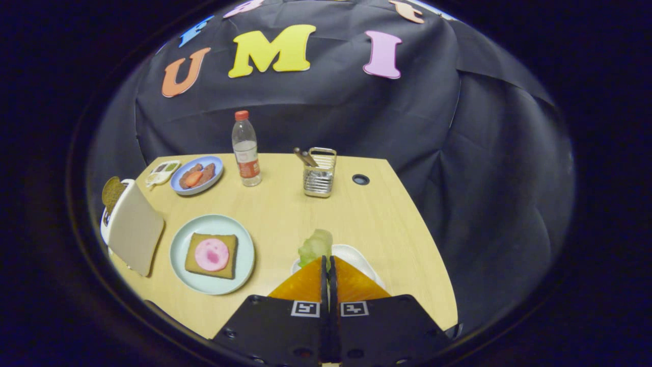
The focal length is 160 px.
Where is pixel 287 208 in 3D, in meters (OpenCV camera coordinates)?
(-0.106, 0.061, 0.387)

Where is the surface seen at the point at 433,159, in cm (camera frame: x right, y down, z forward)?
(54.1, -16.3, 73.6)

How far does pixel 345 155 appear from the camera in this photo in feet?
2.581

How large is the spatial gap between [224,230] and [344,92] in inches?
26.81

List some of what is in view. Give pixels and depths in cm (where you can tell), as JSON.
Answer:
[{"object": "white tray", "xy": [356, 255], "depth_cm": 29.1}, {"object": "leafy greens", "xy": [316, 245]}, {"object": "dark slice", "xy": [112, 191]}, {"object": "pale plate", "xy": [178, 244]}]

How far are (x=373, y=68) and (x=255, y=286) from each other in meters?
0.844

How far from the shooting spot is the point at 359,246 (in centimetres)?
31.9

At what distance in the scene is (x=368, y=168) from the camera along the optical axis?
0.578 meters

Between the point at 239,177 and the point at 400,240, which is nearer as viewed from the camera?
the point at 400,240

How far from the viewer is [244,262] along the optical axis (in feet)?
0.772

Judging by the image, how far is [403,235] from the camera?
1.149ft

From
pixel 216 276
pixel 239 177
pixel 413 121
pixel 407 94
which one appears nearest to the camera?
pixel 216 276

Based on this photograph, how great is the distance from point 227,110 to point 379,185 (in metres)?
0.726

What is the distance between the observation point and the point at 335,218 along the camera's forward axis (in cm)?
38.0

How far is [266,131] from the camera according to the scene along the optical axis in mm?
646

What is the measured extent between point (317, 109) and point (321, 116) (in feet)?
0.133

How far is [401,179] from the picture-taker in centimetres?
86.9

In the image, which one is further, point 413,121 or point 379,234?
point 413,121
